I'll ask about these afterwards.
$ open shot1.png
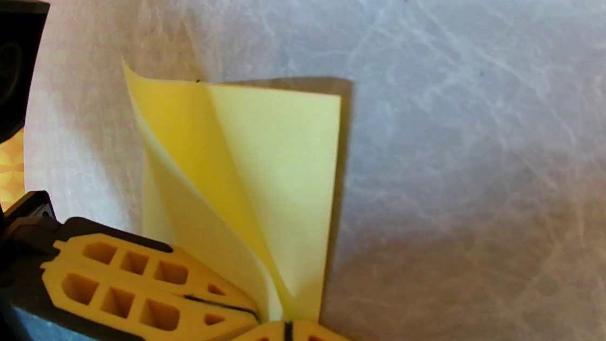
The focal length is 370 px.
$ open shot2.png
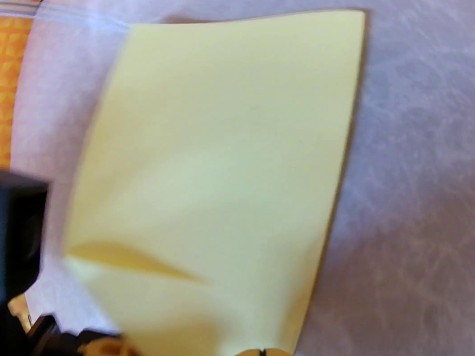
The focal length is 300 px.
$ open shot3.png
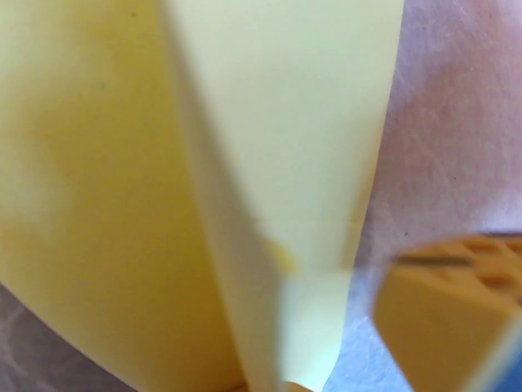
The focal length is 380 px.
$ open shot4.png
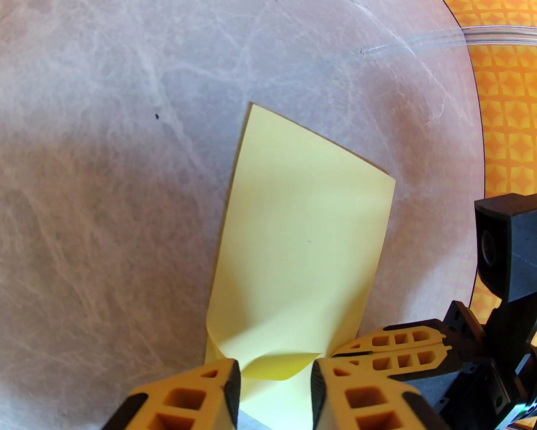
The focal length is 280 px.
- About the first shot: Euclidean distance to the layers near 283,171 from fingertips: 4.2 centimetres
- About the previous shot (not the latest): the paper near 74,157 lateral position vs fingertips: left by 2.5 centimetres
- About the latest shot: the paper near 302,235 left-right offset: right by 2.1 centimetres
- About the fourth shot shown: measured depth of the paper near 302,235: 11.4 centimetres
